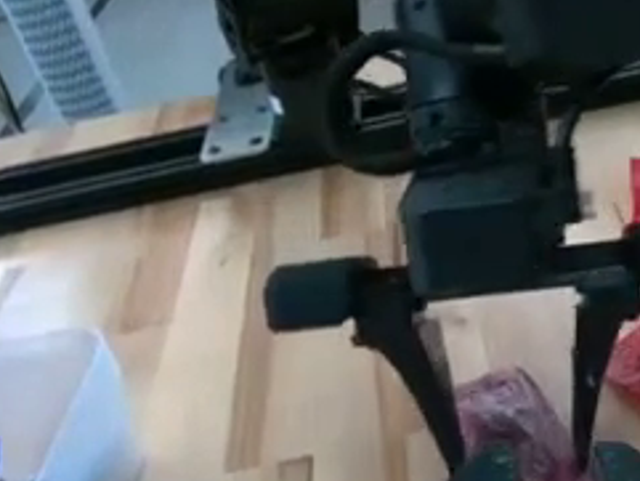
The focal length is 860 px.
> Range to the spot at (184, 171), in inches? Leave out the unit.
25
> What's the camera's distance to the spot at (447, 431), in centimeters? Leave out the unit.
35
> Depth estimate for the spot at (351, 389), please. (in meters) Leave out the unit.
0.43
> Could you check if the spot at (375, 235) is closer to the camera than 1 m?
yep
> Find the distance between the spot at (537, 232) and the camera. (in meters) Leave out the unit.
0.30
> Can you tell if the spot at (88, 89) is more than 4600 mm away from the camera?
nope
